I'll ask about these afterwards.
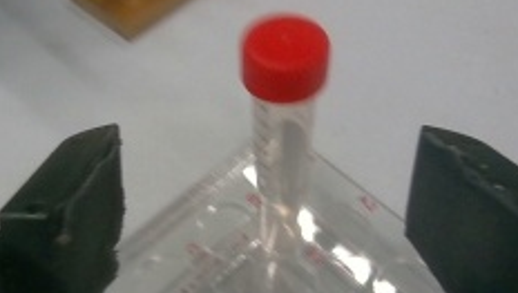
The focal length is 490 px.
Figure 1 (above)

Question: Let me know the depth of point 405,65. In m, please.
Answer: Somewhere near 0.280 m.

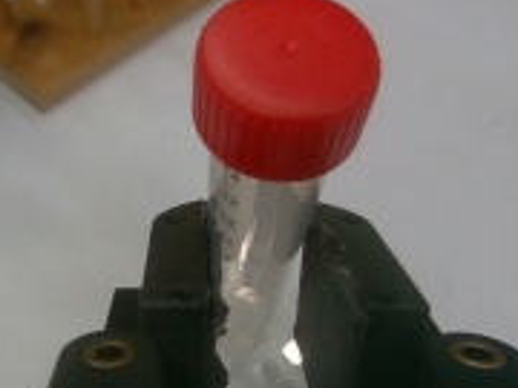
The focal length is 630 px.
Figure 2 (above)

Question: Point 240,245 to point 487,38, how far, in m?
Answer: They're about 0.300 m apart.

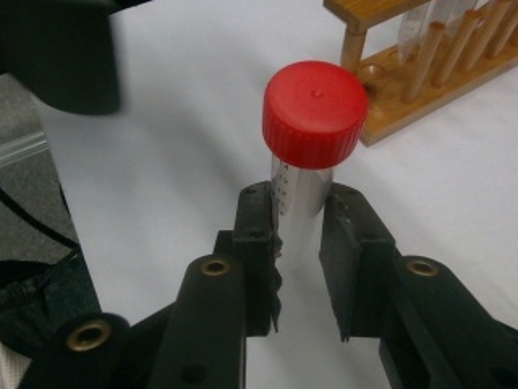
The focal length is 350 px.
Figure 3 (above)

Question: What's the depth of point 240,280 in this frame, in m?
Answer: 0.066 m.

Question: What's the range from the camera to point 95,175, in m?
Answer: Looks like 0.256 m.

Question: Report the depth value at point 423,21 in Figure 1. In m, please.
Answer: It's 0.302 m away.

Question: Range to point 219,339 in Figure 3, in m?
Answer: Looks like 0.052 m.

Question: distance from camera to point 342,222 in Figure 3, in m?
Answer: The camera is 0.081 m from point 342,222 in Figure 3.

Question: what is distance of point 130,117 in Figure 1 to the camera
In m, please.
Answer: Estimated at 0.261 m.

